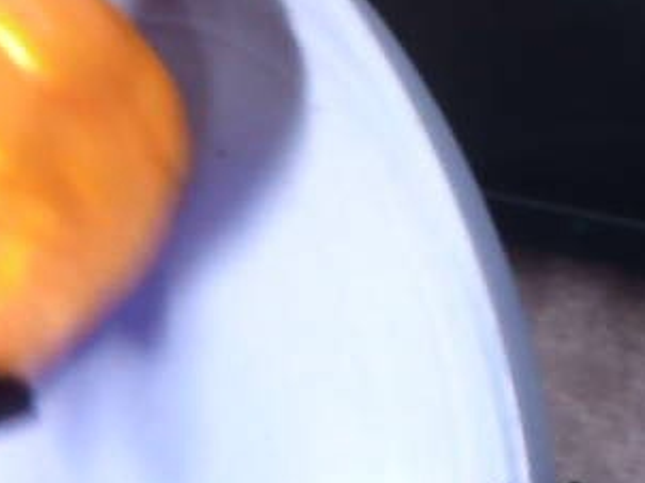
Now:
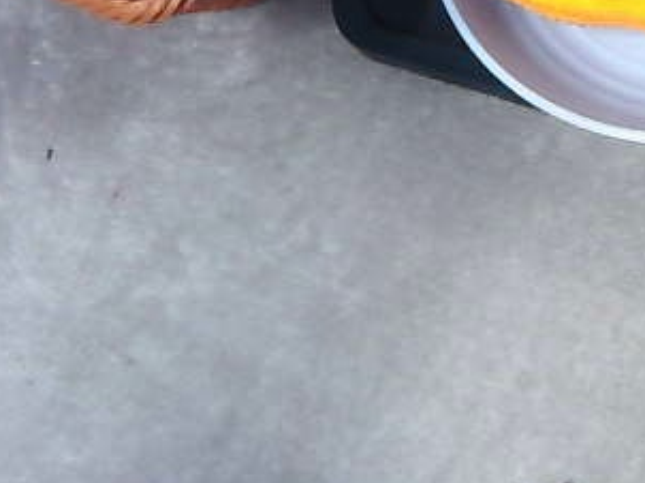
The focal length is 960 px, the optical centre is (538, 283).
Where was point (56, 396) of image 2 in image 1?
out of view
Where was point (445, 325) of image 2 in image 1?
out of view
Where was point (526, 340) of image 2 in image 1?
out of view
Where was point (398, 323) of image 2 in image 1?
out of view
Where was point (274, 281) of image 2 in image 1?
out of view
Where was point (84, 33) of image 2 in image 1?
out of view
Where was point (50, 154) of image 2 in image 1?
out of view
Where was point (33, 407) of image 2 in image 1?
out of view
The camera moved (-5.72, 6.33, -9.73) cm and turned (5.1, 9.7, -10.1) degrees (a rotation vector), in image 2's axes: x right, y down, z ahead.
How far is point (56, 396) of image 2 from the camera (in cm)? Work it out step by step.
In image 1: out of view, so can't triangulate
Depth by eye ≈ 37.3 cm
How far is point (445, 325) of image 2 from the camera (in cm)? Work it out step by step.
In image 1: out of view, so can't triangulate
Depth by eye ≈ 32.3 cm
